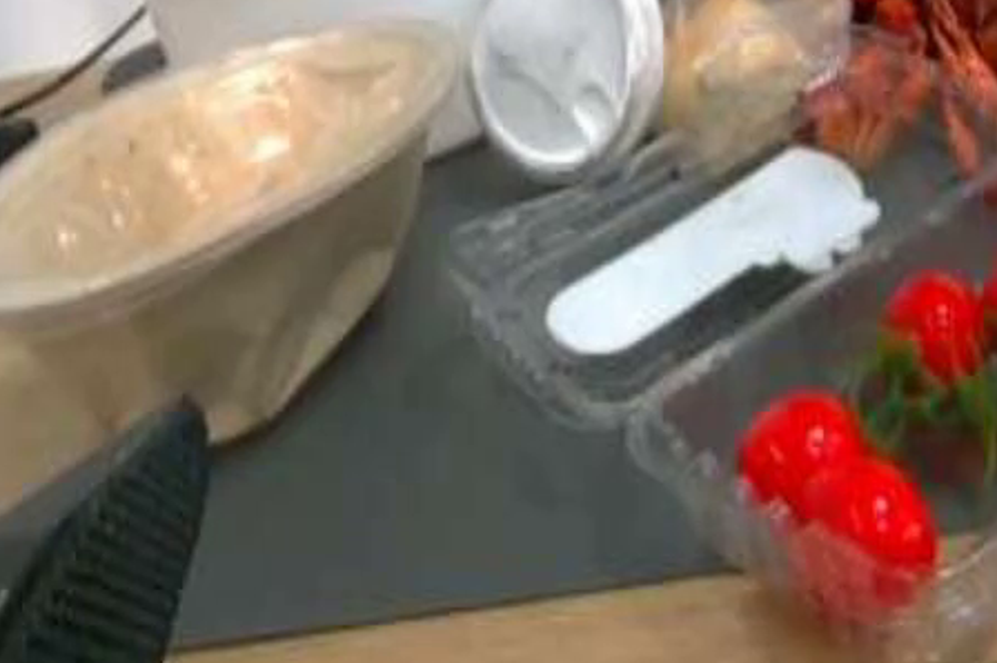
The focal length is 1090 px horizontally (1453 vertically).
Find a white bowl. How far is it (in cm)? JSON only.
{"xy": [257, 272], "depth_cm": 29.8}
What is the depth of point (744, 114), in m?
0.402
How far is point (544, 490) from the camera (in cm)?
28.9
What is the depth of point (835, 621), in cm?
21.8
